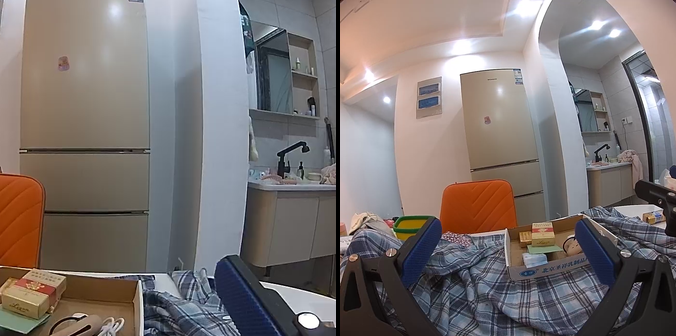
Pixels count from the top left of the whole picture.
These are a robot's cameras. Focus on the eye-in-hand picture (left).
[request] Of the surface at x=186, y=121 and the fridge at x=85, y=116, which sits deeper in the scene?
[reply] the surface at x=186, y=121
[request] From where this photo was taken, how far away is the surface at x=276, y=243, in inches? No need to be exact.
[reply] about 57 in
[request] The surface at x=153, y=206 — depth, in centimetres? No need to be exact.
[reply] about 173 cm
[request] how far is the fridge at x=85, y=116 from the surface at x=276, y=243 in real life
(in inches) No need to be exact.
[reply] about 44 in
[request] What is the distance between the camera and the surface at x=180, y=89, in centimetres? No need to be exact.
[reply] about 161 cm
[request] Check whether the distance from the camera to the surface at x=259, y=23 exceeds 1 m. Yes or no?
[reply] yes
